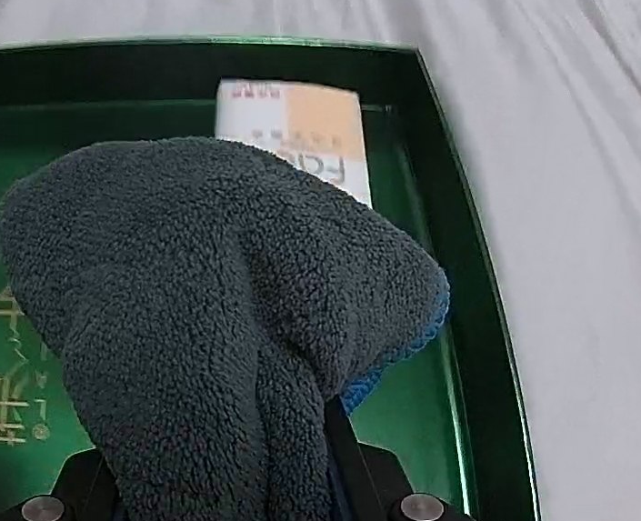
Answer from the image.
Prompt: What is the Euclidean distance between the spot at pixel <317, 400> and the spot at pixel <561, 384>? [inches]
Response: Around 4.1 inches, point to point.

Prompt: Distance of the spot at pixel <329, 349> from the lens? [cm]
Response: The spot at pixel <329, 349> sits about 9.5 centimetres away.

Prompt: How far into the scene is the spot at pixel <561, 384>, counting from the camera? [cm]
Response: It's roughly 16.2 centimetres from the lens.

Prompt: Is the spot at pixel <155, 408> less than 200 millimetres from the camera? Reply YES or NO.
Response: YES

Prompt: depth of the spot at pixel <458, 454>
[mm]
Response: Maybe 158 millimetres.

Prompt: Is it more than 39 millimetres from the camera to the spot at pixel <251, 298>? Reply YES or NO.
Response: YES

